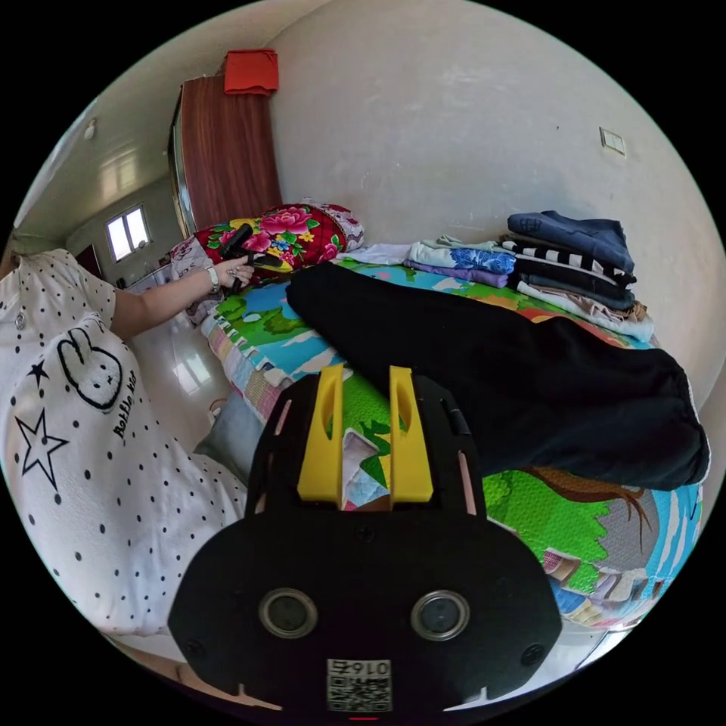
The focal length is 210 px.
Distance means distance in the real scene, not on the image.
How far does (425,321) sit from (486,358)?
186 millimetres

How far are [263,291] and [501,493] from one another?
3.470 feet

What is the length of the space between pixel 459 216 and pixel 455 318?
1.015 metres

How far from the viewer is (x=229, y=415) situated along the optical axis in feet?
2.000

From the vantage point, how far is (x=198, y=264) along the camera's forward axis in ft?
2.764

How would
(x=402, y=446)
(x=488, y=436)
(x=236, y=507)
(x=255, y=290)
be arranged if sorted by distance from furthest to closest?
(x=255, y=290)
(x=236, y=507)
(x=488, y=436)
(x=402, y=446)

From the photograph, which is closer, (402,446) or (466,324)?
(402,446)

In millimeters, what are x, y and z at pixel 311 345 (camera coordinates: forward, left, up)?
(494, 129, 56)

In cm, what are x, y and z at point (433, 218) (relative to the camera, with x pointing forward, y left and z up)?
(111.7, -42.8, 95.0)

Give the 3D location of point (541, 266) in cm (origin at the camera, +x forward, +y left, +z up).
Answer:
(57.5, -64.9, 37.9)

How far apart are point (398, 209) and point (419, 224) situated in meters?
0.189

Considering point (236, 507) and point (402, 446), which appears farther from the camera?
point (236, 507)

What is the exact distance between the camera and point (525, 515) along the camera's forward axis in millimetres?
171

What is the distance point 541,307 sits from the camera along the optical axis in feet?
1.916

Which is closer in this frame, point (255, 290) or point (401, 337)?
point (401, 337)

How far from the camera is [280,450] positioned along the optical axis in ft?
0.233

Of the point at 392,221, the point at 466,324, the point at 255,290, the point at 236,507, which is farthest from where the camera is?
the point at 392,221

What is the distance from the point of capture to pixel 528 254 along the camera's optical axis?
0.589m

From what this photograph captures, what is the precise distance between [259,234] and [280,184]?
1280 millimetres

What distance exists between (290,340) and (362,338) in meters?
0.202

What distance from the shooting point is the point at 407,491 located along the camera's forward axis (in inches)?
2.37

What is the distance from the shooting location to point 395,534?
44 millimetres

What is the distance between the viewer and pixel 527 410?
222 mm
